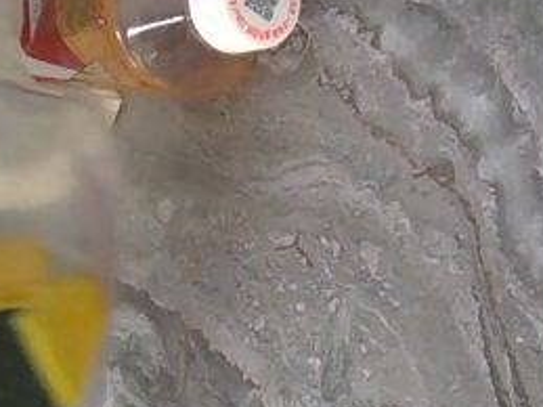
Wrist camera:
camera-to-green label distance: no green label in view
Distance (point (296,275), the red label near (51,13)): 13.3 cm
